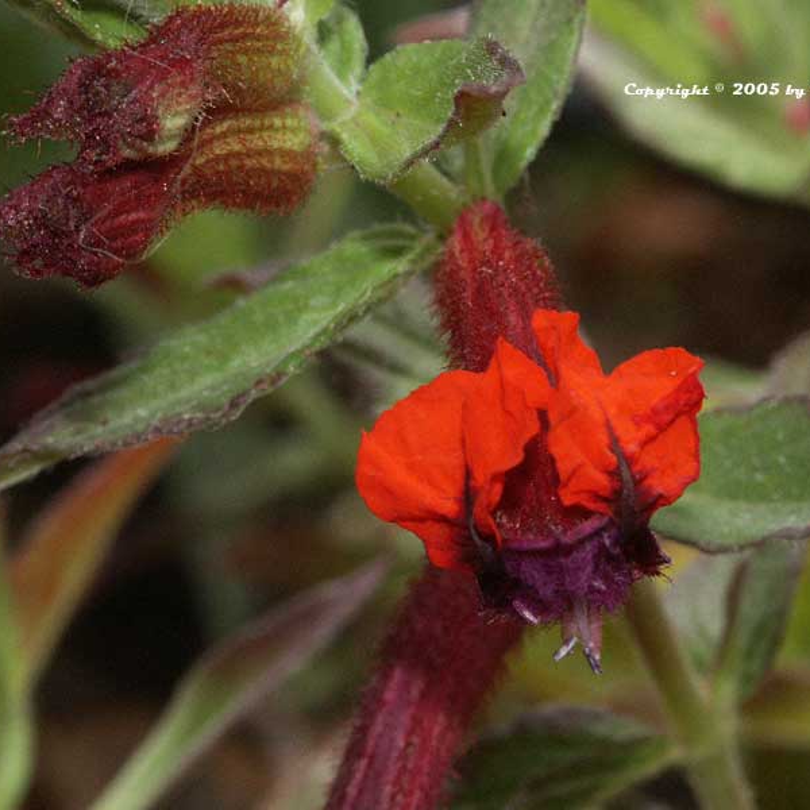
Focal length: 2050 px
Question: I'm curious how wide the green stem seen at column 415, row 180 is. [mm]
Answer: 2 mm wide.

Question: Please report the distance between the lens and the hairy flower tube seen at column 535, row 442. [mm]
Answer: 89 mm.

